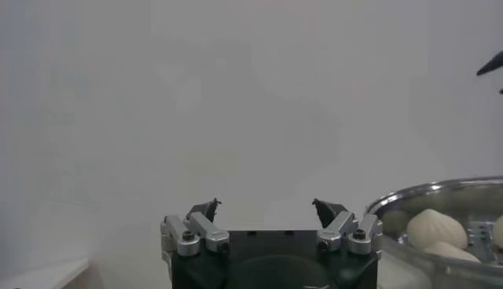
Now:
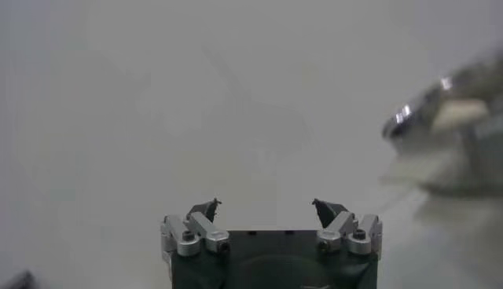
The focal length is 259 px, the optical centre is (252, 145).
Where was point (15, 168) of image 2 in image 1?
[7, 80]
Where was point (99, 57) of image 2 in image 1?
[138, 13]
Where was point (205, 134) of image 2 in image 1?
[206, 132]
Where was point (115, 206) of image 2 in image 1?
[91, 159]
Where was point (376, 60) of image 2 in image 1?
[390, 136]
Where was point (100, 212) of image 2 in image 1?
[74, 158]
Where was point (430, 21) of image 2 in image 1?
[450, 124]
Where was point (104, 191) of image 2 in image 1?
[87, 141]
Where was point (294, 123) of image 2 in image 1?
[291, 159]
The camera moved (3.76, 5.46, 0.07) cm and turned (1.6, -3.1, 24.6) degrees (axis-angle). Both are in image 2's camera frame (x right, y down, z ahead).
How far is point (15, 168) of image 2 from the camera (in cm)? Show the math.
Match in image 1: (7, 80)
Lens distortion: small
Corrected for the turn = (7, 80) rotated by (-1.6, 3.1, -24.6) degrees = (29, 190)
Parallax in y = 190 - 168 = 22 px
Pixels from centre = 190 - 145 = 45 px
Depth = (focal length · move down - pixels from centre · move ahead) / parallax = (259 · 5.46 - 45 · 0.07) / 22 = (1414.14 - 3.15) / 22 = 1410.99 / 22 = 64.1 cm
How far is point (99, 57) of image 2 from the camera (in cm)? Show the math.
Match in image 1: (138, 13)
Lens distortion: small
Corrected for the turn = (138, 13) rotated by (-1.6, 3.1, -24.6) degrees = (114, 79)
Parallax in y = 79 - 57 = 22 px
Pixels from centre = 79 - 145 = -66 px
Depth = (focal length · move down - pixels from centre · move ahead) / parallax = (259 · 5.46 - (-66) · 0.07) / 22 = (1414.14 - (-4.62)) / 22 = 1418.76 / 22 = 64.5 cm
